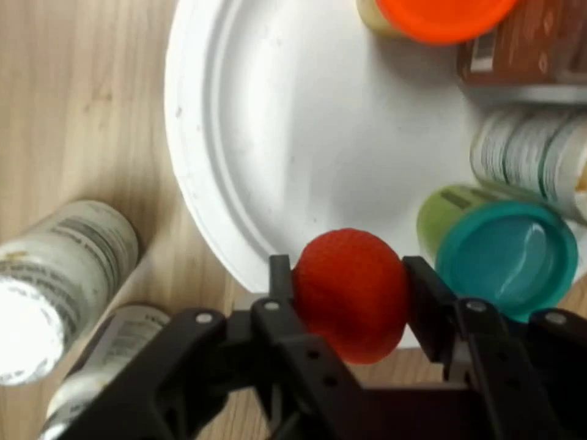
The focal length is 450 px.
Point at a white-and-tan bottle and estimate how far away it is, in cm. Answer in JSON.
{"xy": [551, 162], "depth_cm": 14.9}
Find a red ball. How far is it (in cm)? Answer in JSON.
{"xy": [351, 299], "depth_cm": 14.1}
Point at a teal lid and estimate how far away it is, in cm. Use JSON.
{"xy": [505, 256], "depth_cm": 17.5}
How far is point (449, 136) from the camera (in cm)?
20.9
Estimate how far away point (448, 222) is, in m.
0.18
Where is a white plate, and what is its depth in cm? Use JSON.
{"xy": [276, 134], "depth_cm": 20.7}
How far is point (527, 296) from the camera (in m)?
0.18
